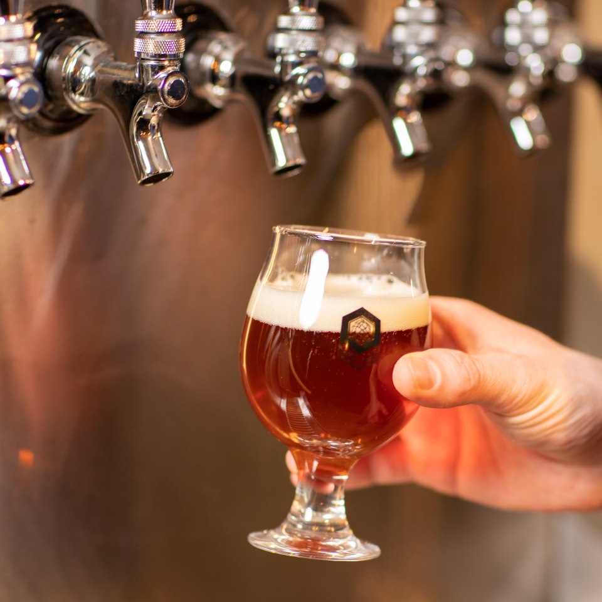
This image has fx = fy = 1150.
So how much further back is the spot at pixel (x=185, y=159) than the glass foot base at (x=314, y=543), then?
4.4 inches.
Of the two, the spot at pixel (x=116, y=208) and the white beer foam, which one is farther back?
The spot at pixel (x=116, y=208).
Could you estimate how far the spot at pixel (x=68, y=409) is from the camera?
23.0 inches.
